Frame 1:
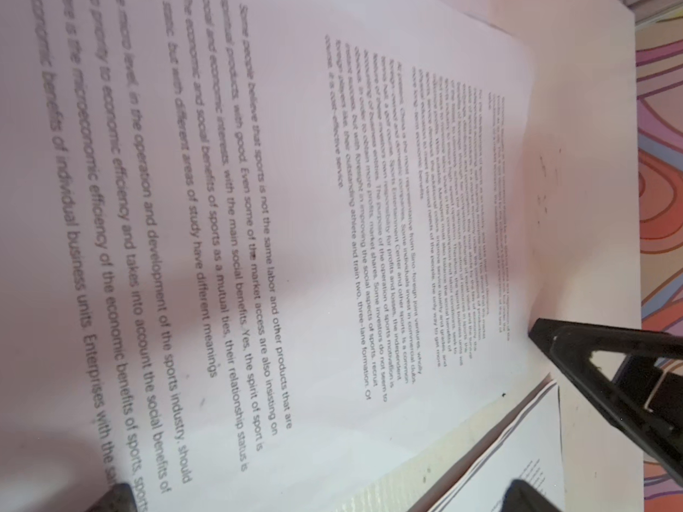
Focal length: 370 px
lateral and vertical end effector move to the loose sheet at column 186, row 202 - left: 4 cm, up: 6 cm
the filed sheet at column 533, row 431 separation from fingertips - 25 cm
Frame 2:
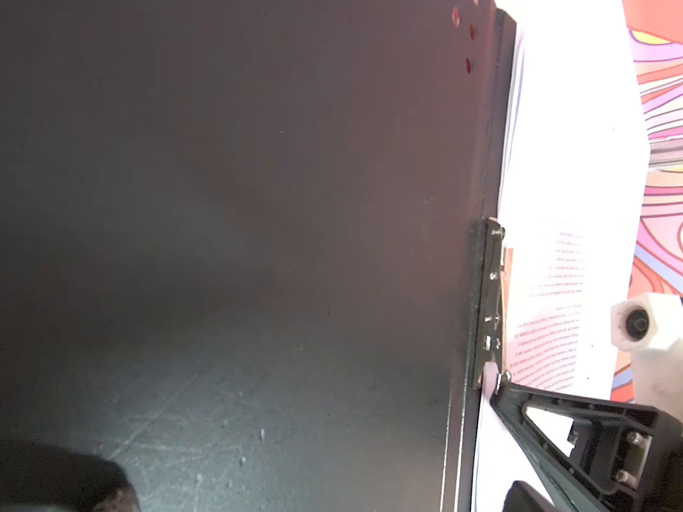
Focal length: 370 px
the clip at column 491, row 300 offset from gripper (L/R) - right: 12 cm
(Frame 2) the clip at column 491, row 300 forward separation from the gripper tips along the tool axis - 15 cm
